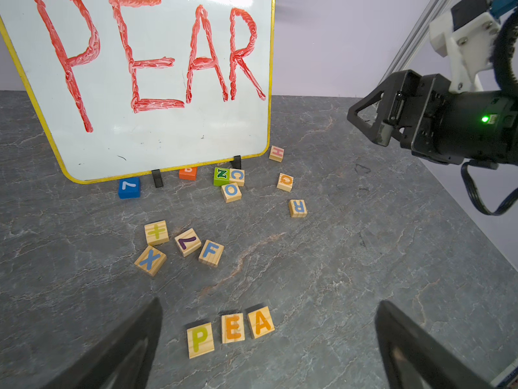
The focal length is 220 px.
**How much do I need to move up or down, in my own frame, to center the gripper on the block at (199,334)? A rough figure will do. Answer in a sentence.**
Go 186 mm down.

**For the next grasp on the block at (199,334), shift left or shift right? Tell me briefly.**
Left!

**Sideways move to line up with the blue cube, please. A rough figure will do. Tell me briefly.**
About 224 mm left.

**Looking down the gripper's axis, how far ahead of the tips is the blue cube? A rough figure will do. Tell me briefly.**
271 mm forward.

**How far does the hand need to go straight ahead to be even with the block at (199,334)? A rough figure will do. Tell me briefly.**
Roughly 107 mm.

